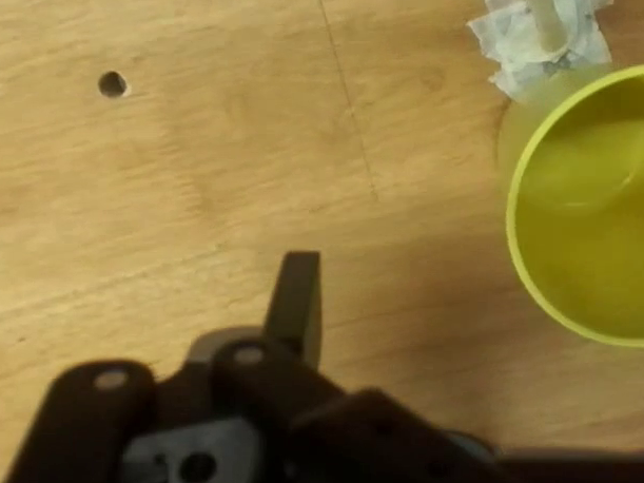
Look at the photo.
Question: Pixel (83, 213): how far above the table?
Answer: Its height is 0.0 cm.

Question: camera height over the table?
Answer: The camera is at 27.0 cm.

